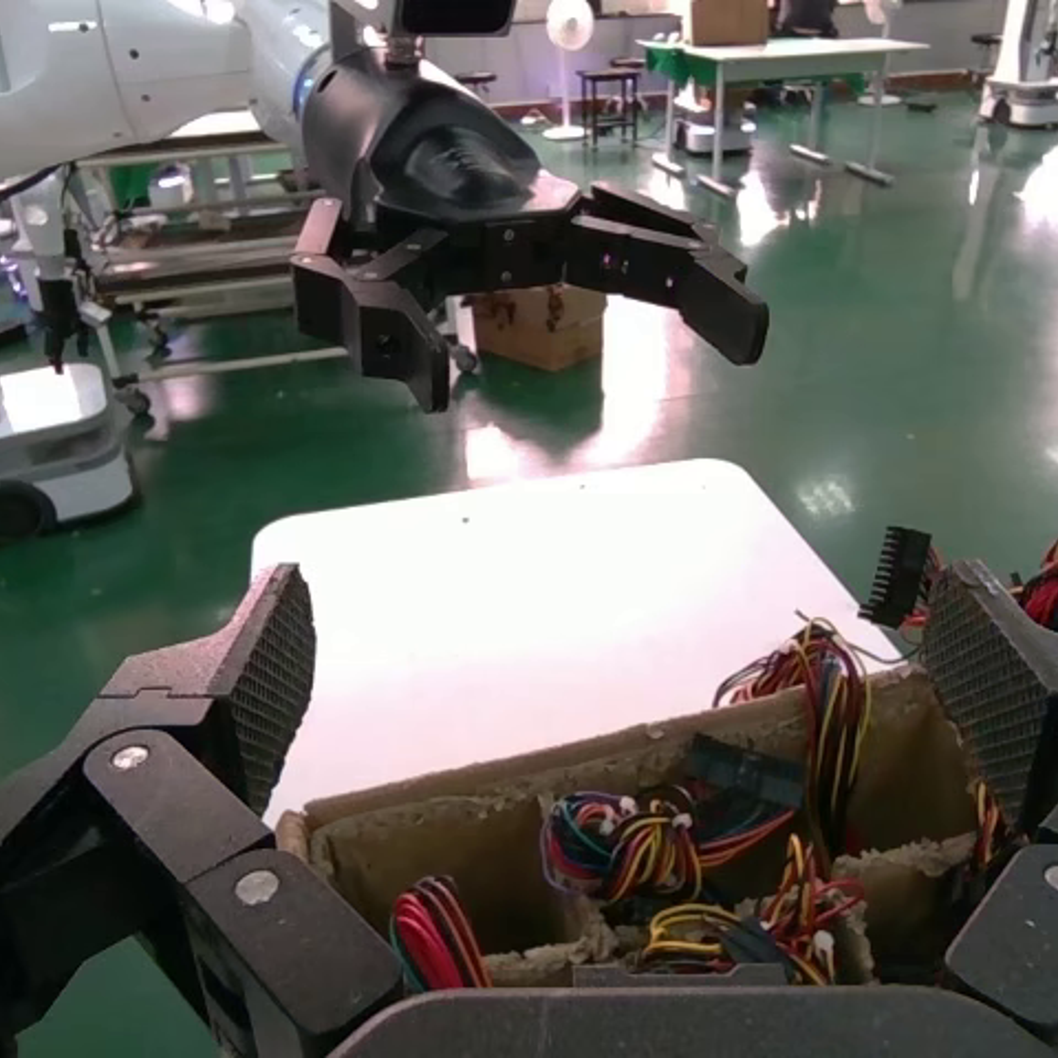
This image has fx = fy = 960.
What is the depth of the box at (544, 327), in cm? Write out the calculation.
Physical span ≈ 46.5 cm
Opposite edges: (474, 327), (602, 327)
Span in the image = 602 - 474 = 128 px
Depth = focal length · physical span / span in the image = 960 · 46.5 / 128 = 348.8 cm
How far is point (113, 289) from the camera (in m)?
2.996
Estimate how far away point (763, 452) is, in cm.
277.5
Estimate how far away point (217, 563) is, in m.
2.394
